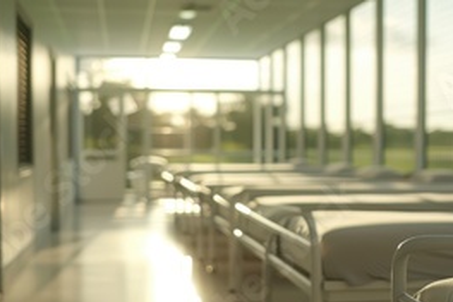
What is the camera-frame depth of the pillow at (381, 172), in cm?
750.4
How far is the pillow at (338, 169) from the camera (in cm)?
856.2
